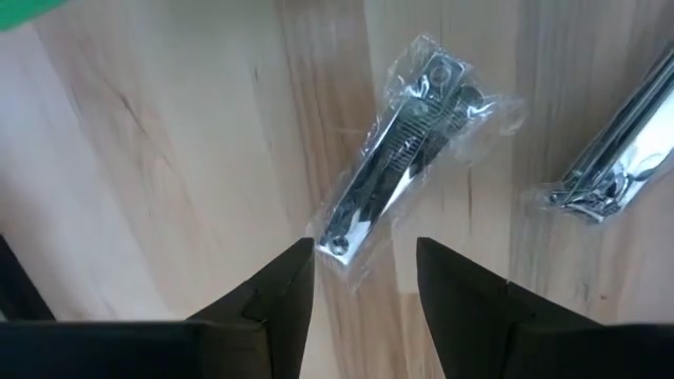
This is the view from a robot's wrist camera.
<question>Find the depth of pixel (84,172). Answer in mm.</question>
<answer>159 millimeters</answer>
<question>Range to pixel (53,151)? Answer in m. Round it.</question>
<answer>0.16 meters</answer>
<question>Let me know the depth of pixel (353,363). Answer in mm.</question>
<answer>171 millimeters</answer>
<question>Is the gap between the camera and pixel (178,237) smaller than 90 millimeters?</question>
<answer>no</answer>
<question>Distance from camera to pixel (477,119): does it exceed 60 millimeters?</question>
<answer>yes</answer>
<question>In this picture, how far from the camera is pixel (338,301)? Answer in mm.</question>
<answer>156 millimeters</answer>
